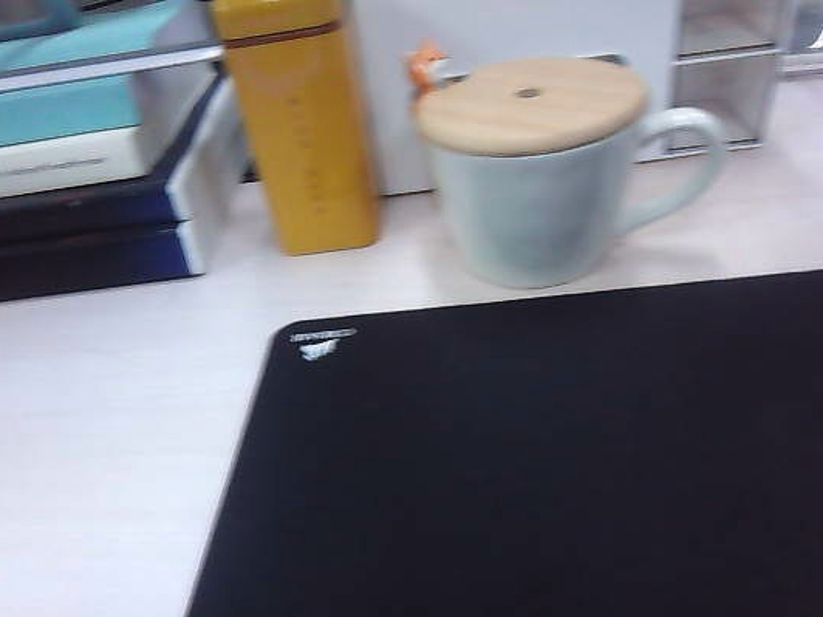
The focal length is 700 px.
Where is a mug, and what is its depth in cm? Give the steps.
Position in the image: (532, 220)
Opposite edges: (446, 220), (711, 183)
Size in pixels = √((711 − 446)² + (220 − 183)²) = 268 px
Actual size ≈ 12.1 cm
Depth = focal length × actual size ÷ size in pixels = 700 × 12.1 ÷ 268 = 31.6 cm
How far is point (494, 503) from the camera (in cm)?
24.1
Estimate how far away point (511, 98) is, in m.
0.315
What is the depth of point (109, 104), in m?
0.381
